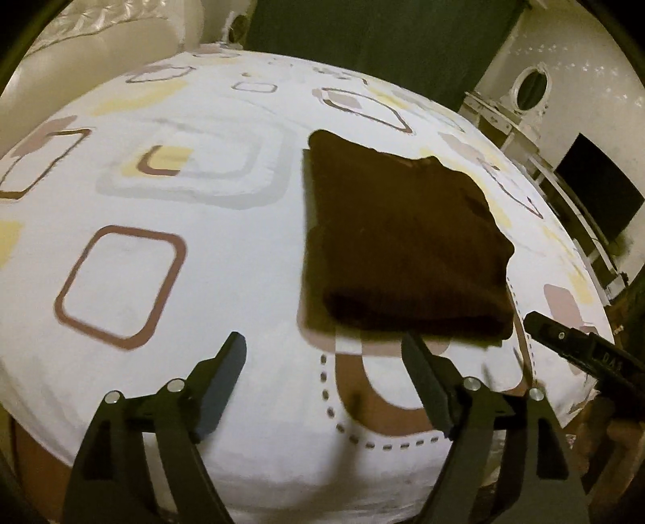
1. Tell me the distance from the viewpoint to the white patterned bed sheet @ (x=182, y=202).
About 160 millimetres
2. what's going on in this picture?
a gripper with two black fingers is held over a bed with a white patterned sheet, where a folded dark brown cloth is lying, with a vanity and a black screen in the background.
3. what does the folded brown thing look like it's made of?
it looks like it's made of soft fabric.
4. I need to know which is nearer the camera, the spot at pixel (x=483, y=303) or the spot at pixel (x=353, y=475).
The spot at pixel (x=353, y=475)
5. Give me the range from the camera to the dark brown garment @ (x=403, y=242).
About 158 millimetres
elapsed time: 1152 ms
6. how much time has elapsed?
1152 ms have elapsed.
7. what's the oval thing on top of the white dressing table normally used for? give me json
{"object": "mirror", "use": "looking at your reflection"}
